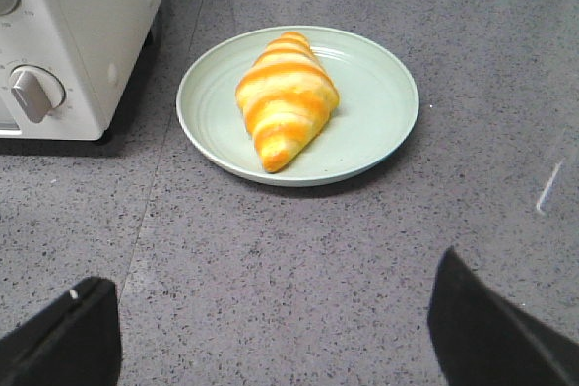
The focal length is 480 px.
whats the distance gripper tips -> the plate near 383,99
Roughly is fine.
Something like 330 millimeters.
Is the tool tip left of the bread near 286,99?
yep
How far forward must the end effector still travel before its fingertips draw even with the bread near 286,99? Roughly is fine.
It's 268 millimeters.
